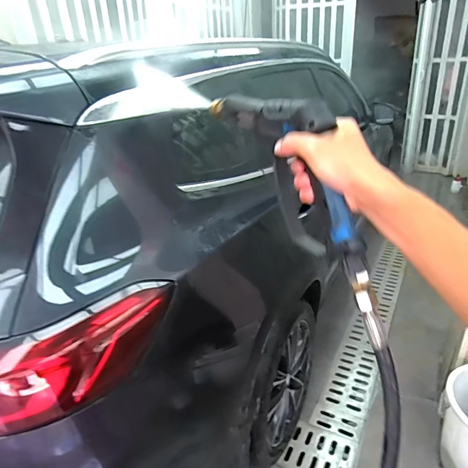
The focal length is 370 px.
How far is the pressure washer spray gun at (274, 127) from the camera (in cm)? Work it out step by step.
Opposite edges: (252, 97), (351, 252)
Actual size ~ 23.6 cm
Apparent size = sqrt((351 - 252)**2 + (252 - 97)**2) = 184 px
Depth = focal length * actual size / apparent size = 370 * 23.6 / 184 = 47.5 cm
